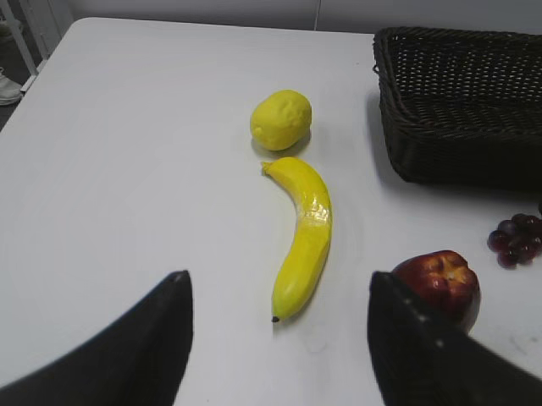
How far away does pixel (167, 48) sit from the point where this was shot?

It's roughly 64.6 cm from the lens.

How far is it from pixel (358, 357) over to pixel (132, 266)?

I get 21.8 cm.

how far away is pixel (462, 20) from the camera in this shot

75.0 cm from the camera.

Relative to the camera, is pixel (321, 219) nearer than pixel (503, 388)? Return a boolean.

False

the depth at pixel (358, 357)?

Somewhere near 34.6 cm.

closest to cam between pixel (132, 266) and pixel (383, 319)?

Pixel (383, 319) is nearer the lens.

How much distance lies between pixel (383, 319) and pixel (462, 20), point to point?

Roughly 79.2 cm in a straight line.

